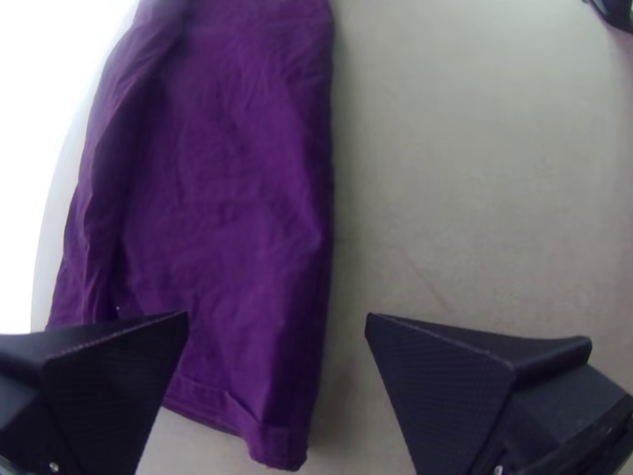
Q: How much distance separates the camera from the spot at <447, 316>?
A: Roughly 11.1 centimeters
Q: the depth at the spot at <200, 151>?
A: Roughly 18.3 centimeters
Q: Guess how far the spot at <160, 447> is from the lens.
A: Roughly 15.7 centimeters
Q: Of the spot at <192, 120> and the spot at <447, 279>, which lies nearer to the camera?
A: The spot at <447, 279>
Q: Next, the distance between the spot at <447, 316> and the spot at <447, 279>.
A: Roughly 1.5 centimeters
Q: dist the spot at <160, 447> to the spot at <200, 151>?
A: Roughly 21.2 centimeters
